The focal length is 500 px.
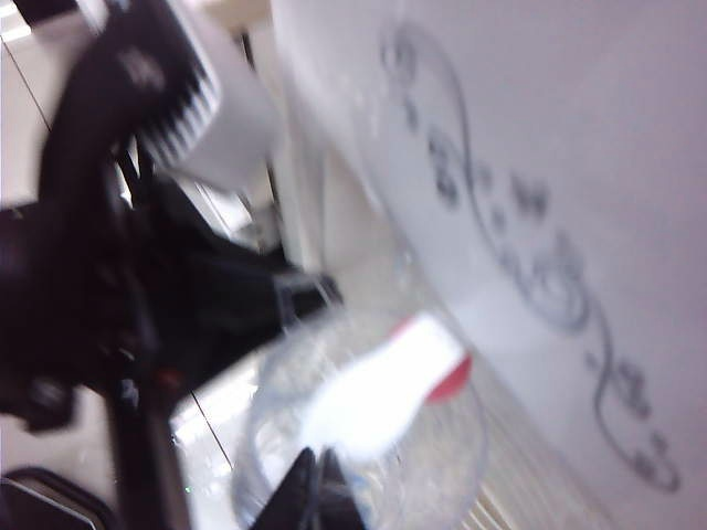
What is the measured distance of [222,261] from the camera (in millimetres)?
180

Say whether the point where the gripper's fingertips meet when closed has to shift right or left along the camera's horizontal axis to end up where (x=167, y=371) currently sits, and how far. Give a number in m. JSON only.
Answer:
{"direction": "left", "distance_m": 0.047}

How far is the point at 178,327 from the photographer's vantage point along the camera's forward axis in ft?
0.482

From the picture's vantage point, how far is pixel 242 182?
117mm

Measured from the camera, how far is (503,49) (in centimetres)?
6.6

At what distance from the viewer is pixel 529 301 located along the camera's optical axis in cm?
8.7

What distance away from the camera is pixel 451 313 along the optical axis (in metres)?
0.116

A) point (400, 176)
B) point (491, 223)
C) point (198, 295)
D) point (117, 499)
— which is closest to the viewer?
point (491, 223)

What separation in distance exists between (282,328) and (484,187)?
0.127m

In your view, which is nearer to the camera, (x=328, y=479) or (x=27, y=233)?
(x=328, y=479)

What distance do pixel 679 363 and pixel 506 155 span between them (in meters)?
0.036

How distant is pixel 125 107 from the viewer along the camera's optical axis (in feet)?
0.325

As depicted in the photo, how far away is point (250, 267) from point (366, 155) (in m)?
0.089

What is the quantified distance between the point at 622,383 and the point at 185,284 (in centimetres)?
12.6

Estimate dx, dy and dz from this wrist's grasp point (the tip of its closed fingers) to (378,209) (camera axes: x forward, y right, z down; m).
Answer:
(0.029, 0.014, -0.051)

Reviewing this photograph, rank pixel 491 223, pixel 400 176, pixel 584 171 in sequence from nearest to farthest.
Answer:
pixel 584 171 → pixel 491 223 → pixel 400 176

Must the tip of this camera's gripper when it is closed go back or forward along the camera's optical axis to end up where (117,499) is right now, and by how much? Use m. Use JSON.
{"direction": "forward", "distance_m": 0.036}

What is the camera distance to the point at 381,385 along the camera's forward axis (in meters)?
0.121

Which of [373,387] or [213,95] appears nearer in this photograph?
[213,95]

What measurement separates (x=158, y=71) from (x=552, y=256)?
8.0 centimetres

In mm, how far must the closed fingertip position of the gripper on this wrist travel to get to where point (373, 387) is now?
29

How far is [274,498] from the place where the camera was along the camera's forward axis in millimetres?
82

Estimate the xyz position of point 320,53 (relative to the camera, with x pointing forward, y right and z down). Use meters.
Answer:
(0.113, -0.009, -0.047)

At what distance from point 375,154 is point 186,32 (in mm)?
44

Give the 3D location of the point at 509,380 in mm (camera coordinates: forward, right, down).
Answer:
(107, 32, 25)

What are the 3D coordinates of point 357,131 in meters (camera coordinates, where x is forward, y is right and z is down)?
(0.114, -0.001, -0.030)

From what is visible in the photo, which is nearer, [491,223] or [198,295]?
[491,223]
